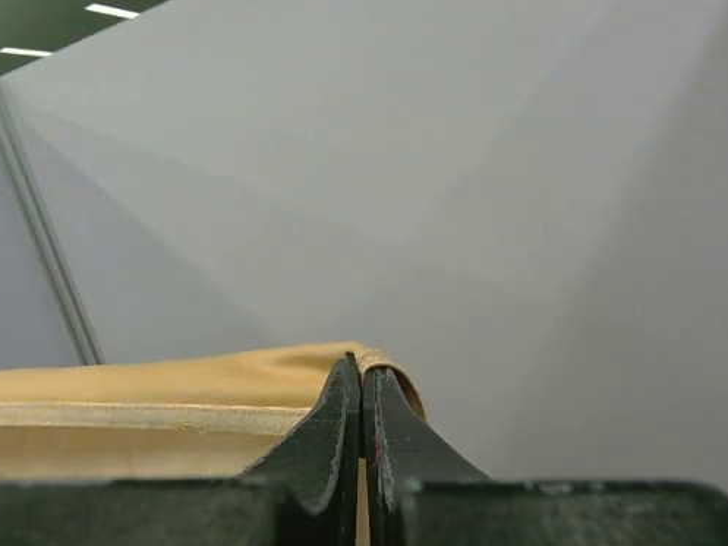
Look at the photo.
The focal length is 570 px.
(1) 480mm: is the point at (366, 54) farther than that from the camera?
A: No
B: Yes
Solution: B
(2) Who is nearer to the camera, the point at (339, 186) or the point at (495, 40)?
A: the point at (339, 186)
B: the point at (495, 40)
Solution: B
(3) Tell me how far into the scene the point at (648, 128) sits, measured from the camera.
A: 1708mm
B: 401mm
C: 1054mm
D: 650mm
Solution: D
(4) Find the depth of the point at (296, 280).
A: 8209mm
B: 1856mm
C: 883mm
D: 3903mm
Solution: C
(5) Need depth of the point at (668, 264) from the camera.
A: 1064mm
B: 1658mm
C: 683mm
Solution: C
